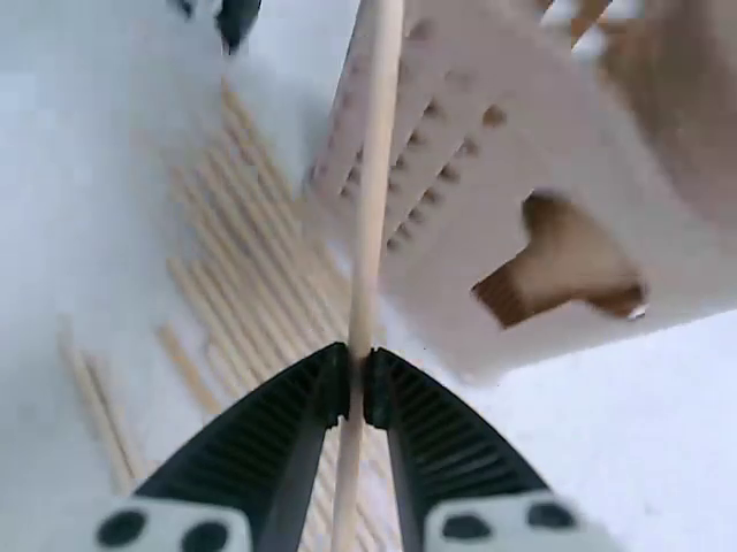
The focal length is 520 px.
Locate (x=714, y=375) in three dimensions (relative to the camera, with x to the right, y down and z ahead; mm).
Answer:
(197, 58, 305)

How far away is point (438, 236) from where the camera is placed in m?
0.217

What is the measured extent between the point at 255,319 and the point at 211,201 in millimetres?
60

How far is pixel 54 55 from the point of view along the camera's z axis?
24.1 centimetres

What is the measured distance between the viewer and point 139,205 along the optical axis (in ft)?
0.775

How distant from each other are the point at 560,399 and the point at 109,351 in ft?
0.713

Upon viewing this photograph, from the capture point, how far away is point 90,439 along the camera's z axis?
0.209 meters

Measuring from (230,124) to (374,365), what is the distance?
17.8cm

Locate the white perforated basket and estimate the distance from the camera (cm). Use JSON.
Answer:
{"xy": [483, 171], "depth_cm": 17.9}

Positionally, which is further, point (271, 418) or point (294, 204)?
point (294, 204)

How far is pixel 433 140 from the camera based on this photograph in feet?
0.605

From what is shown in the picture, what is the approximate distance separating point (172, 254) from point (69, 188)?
0.052 metres

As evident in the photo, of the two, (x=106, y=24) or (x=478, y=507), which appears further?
(x=106, y=24)

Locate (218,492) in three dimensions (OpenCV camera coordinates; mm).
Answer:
(-25, 34, 82)

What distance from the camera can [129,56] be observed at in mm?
250

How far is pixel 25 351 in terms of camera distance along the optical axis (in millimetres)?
210

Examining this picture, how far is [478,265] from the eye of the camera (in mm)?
212

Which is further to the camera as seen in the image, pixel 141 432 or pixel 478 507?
pixel 141 432
